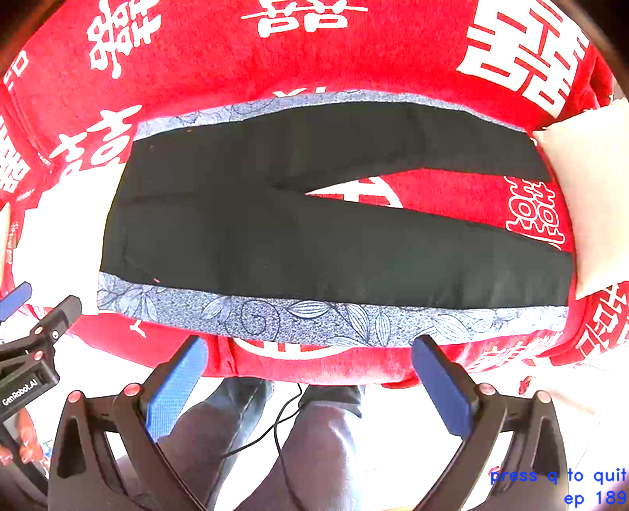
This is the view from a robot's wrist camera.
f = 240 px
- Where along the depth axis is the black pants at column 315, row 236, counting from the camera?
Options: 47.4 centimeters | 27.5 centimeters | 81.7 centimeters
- 27.5 centimeters
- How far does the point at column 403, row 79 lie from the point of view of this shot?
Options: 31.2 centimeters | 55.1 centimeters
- 31.2 centimeters
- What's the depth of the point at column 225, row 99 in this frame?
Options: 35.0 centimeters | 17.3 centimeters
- 35.0 centimeters
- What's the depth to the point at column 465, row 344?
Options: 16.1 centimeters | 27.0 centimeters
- 27.0 centimeters
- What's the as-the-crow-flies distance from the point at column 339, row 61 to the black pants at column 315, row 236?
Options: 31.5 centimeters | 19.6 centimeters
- 31.5 centimeters
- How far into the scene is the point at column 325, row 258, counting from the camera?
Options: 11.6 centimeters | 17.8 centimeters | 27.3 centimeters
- 27.3 centimeters
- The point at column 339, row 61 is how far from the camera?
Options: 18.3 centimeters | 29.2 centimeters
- 29.2 centimeters
